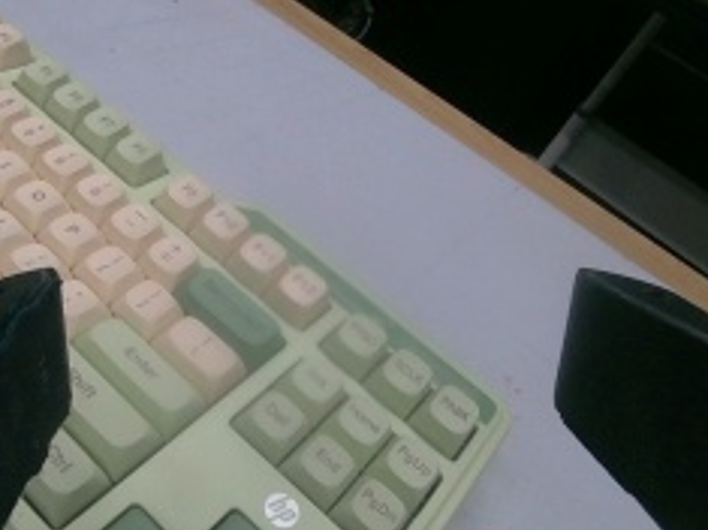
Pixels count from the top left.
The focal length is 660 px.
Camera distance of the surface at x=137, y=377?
7.1 inches
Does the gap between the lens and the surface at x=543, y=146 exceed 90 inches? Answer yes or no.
no
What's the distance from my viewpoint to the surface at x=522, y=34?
68.6 inches
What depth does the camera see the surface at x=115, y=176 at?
9.5 inches
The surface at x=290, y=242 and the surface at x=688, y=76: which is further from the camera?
the surface at x=688, y=76
